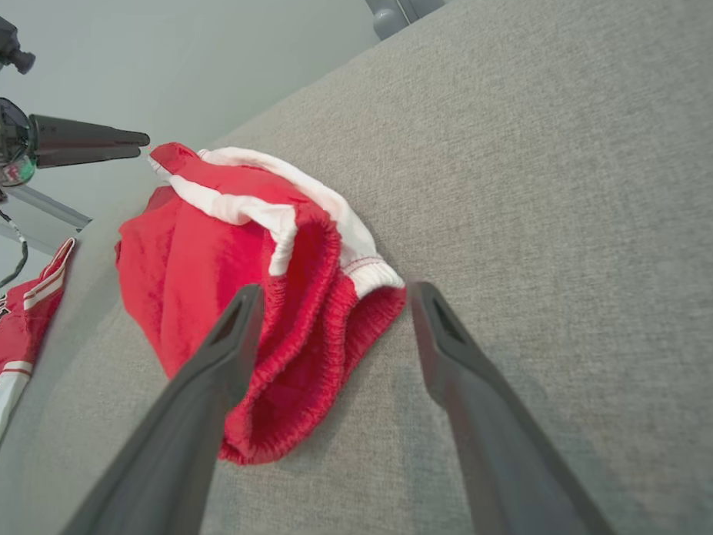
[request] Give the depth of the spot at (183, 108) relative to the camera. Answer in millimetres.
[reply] 696 millimetres
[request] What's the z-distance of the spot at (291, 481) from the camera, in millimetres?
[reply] 162 millimetres
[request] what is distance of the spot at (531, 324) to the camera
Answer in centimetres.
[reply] 14 centimetres
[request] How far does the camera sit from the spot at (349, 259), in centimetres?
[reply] 16 centimetres
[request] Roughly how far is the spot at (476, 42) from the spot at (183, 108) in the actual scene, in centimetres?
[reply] 65 centimetres
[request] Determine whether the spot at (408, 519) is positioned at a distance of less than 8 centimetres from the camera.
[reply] No
